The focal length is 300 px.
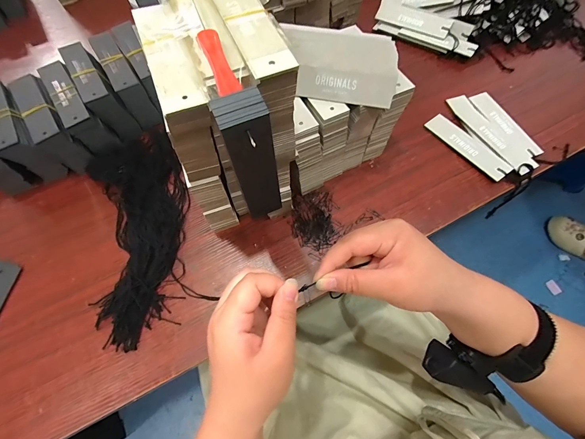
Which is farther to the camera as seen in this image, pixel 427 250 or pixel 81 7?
pixel 81 7

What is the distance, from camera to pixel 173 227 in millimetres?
384

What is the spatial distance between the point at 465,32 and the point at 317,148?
0.376 m

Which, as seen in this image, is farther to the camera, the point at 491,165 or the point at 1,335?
the point at 491,165

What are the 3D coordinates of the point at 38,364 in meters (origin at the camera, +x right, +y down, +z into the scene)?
(-0.275, 0.157, 0.329)

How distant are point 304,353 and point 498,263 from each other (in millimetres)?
1031

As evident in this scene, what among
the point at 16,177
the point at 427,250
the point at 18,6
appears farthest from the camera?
the point at 18,6

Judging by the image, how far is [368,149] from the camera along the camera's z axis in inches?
16.07

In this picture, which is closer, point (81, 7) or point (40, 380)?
point (40, 380)

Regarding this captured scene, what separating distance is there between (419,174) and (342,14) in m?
0.301

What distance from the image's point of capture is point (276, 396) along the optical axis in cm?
21.2

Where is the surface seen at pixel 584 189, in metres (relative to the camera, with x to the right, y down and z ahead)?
(1.162, -0.118, 1.212)

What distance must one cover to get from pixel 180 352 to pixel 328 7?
1.673 ft

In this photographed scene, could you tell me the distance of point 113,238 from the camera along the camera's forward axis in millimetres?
387

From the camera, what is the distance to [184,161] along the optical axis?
27.0cm

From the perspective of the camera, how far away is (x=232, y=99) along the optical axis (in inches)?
7.45

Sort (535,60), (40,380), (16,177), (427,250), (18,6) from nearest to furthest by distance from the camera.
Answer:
1. (427,250)
2. (40,380)
3. (16,177)
4. (535,60)
5. (18,6)

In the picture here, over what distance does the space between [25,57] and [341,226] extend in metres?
0.646

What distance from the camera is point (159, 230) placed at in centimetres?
37.7

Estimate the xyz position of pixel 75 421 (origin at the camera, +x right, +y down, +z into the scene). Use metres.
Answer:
(-0.215, 0.200, 0.301)

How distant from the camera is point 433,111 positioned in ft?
1.526

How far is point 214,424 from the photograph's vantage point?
214 millimetres

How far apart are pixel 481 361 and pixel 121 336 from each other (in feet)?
1.182
